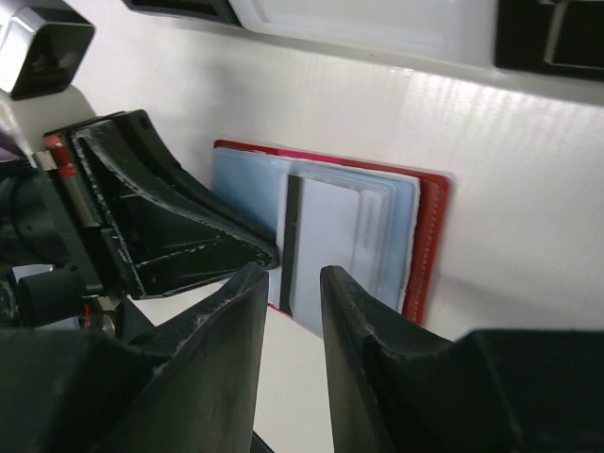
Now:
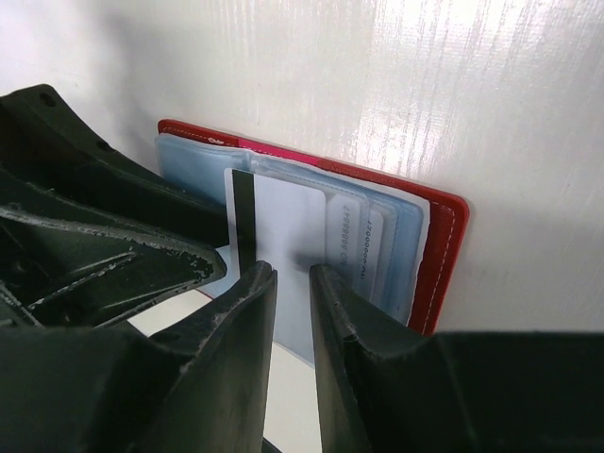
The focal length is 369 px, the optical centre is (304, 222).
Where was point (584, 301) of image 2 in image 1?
[526, 308]
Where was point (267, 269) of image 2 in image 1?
on the gripper
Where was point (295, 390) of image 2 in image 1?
[295, 381]
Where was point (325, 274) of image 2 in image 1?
on the gripper
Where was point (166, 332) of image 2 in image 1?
on the gripper
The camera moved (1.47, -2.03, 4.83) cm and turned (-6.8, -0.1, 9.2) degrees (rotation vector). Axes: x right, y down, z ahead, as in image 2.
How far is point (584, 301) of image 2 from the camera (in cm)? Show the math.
Same point in image 1: (526, 308)
Lens distortion: small
With the camera's turn undone = (526, 308) rotated by (6.8, 0.1, -9.2) degrees = (531, 227)
Parallax in y = 227 - 301 = -74 px
Pixels from centre = 227 - 222 = 5 px
Depth = (focal length · move down - pixels from centre · move ahead) / parallax = (369 · (-2.03) - 5 · 4.83) / (-74) = (-749.07 - 24.15) / (-74) = -773.22 / (-74) = 10.4 cm
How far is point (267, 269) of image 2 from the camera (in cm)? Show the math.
Same point in image 1: it moves with the camera, so can't triangulate
Estimated depth ≈ 12.9 cm
